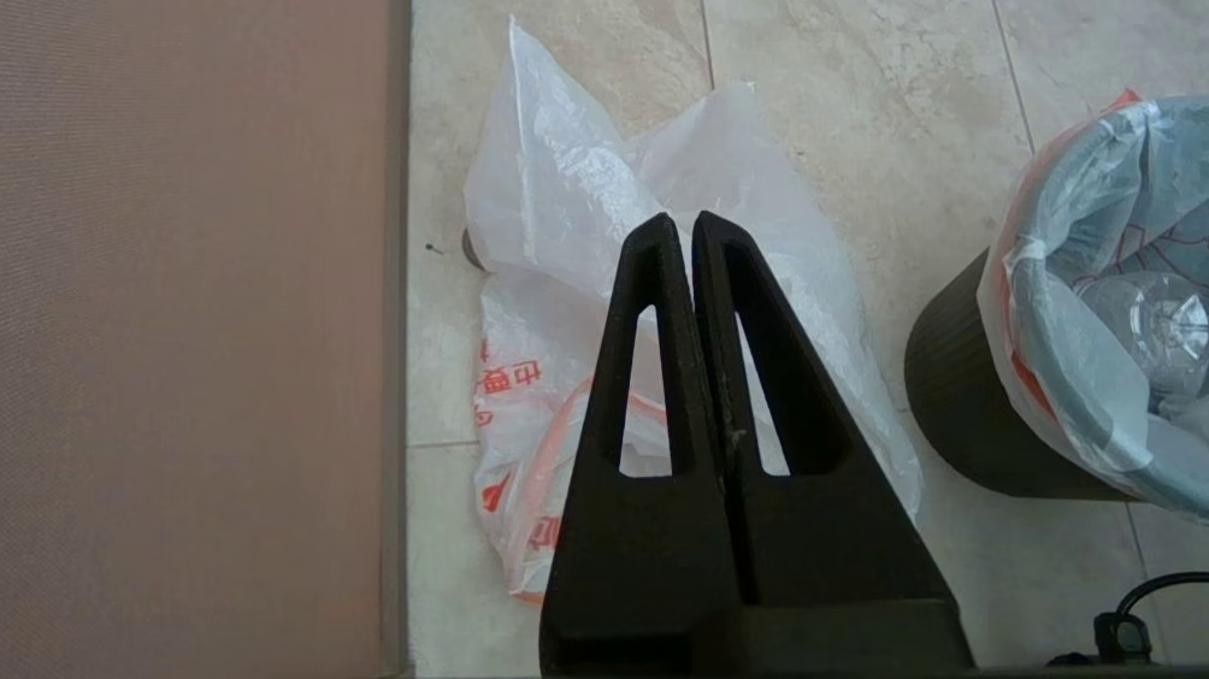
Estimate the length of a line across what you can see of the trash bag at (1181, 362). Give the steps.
Physical size ~ 23.4 cm
Opposite edges: (1181, 98), (1181, 512)
Apparent size = 512 - 98 = 414 px
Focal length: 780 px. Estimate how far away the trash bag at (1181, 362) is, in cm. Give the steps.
Depth = focal length * physical size / apparent size = 780 * 23.4 / 414 = 44.1 cm
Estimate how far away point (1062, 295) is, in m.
0.406
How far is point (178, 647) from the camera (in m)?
0.326
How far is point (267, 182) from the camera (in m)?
0.430
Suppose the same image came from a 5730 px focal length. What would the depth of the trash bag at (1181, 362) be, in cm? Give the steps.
Depth = focal length * physical size / apparent size = 5730 * 23.4 / 414 = 323.9 cm
